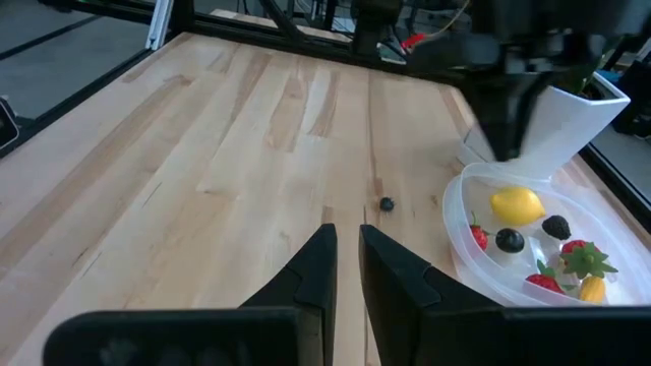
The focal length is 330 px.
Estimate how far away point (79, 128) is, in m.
0.374
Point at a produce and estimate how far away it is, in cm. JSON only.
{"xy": [516, 204], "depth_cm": 35.3}
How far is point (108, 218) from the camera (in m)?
0.290
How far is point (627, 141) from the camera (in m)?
2.755
